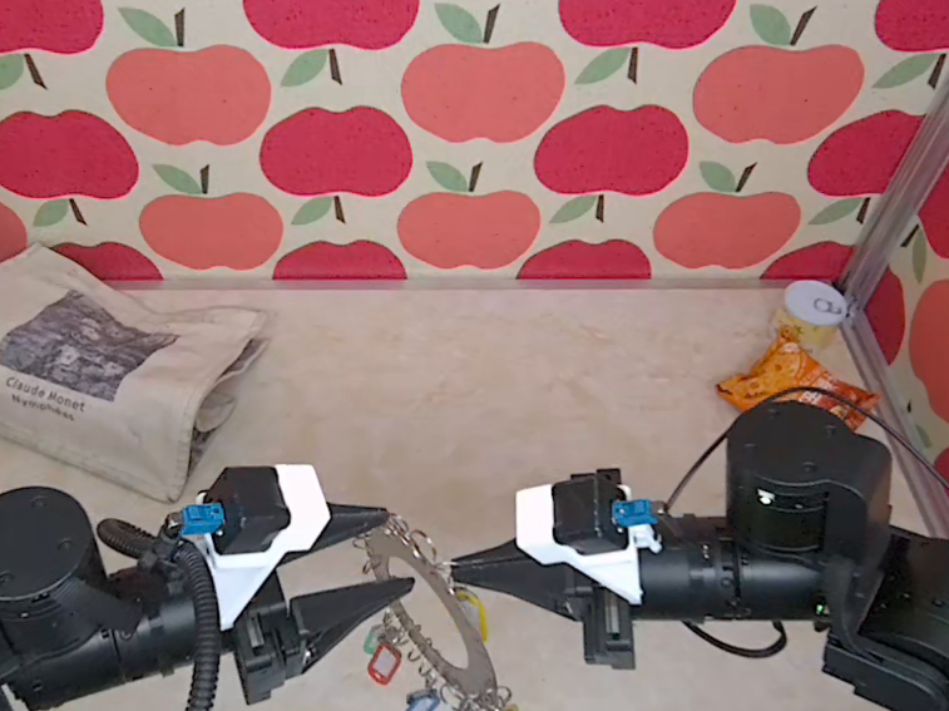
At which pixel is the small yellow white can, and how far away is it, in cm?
(811, 306), 113.7 cm
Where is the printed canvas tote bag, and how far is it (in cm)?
(43, 354), 106.1 cm
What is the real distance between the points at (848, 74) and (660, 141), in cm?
21.2
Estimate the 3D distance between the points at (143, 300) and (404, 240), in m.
0.36
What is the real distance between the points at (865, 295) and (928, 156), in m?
0.23
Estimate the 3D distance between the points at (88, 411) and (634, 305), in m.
0.71
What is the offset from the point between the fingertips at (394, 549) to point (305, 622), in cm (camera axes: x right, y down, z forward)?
-4.6, 2.4, -6.3
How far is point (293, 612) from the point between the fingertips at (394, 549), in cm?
8.3
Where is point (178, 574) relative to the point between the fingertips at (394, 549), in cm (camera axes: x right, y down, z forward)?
-11.1, 0.3, -4.9
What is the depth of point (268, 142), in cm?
111.4
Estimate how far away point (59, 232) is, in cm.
119.9
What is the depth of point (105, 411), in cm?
102.2
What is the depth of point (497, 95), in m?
1.07
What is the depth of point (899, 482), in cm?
103.4
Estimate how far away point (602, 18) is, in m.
1.01
